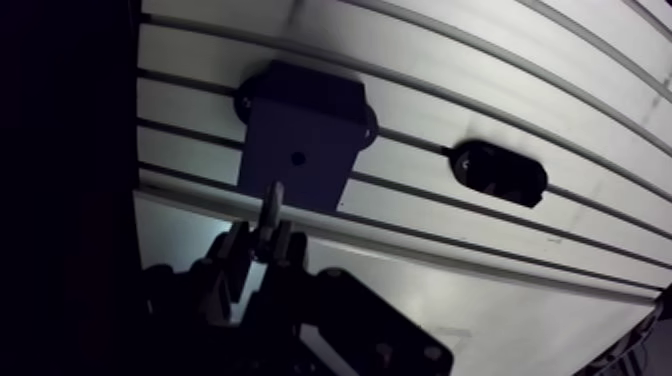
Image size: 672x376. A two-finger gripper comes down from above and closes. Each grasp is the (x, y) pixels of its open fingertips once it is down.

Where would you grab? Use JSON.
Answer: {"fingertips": [[486, 197], [516, 140]]}

